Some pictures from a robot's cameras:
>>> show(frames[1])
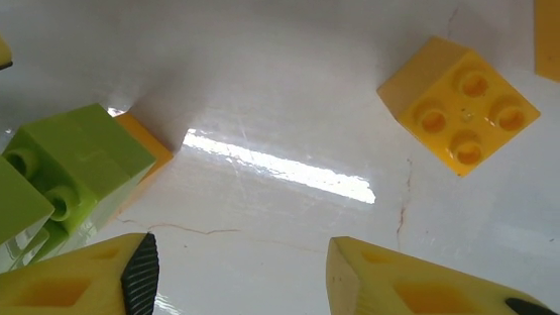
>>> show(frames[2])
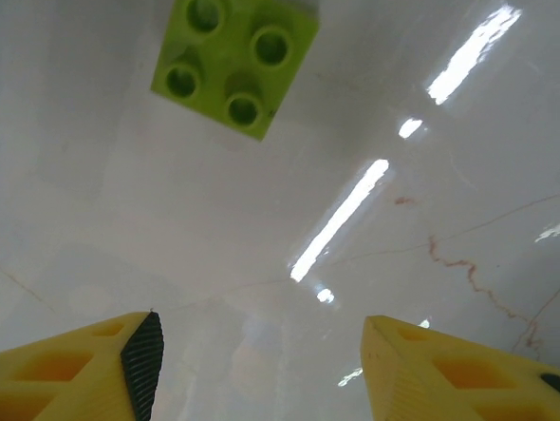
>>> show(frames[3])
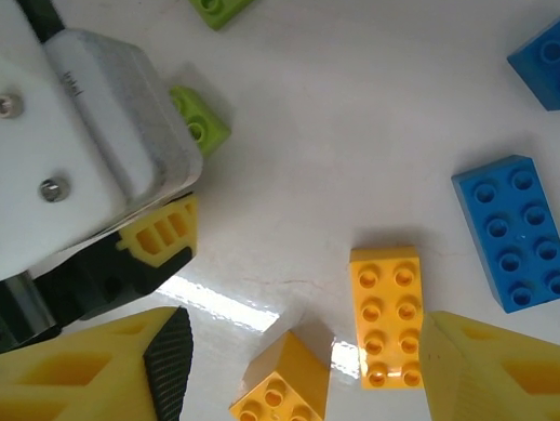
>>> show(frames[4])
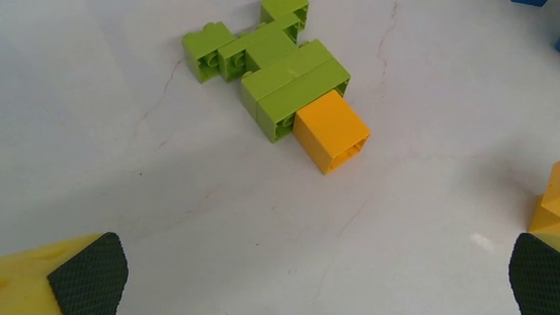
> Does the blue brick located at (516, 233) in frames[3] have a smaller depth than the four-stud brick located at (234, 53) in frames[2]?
nope
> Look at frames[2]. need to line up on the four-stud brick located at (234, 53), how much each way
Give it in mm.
6 millimeters left, 63 millimeters up
